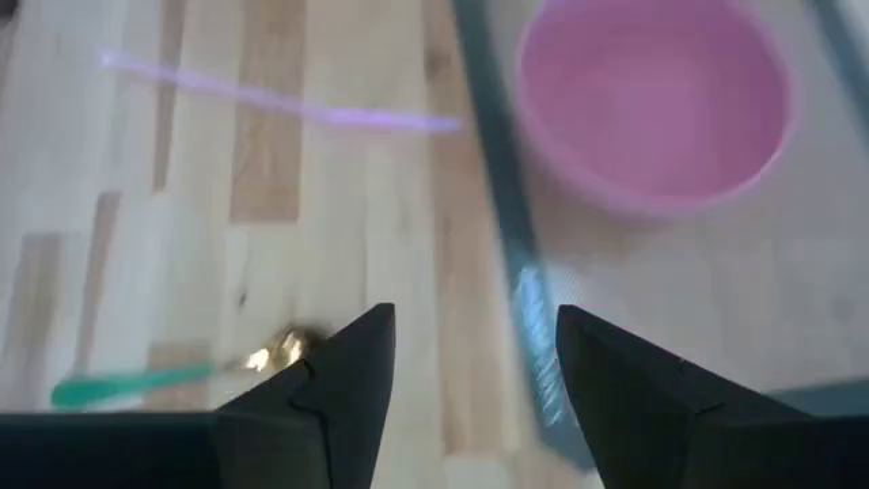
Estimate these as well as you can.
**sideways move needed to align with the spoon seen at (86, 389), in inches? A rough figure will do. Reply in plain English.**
The off-center distance of the spoon seen at (86, 389) from the gripper centerline is 9 in to the left.

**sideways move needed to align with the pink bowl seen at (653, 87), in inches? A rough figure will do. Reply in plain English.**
The off-center distance of the pink bowl seen at (653, 87) from the gripper centerline is 5 in to the right.

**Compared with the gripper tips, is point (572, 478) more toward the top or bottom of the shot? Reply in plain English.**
Point (572, 478) is closer to the bottom edge than the gripper tips.

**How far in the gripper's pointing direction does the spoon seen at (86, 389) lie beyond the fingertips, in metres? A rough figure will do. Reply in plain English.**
Measured along the approach axis, the fingertips are short of the spoon seen at (86, 389) by 0.12 m.

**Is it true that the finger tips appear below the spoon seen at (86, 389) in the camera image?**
No.

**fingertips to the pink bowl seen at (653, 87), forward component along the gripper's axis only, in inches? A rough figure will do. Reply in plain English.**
Looking down the gripper's axis, the fingertips are behind the pink bowl seen at (653, 87) by 8 in.

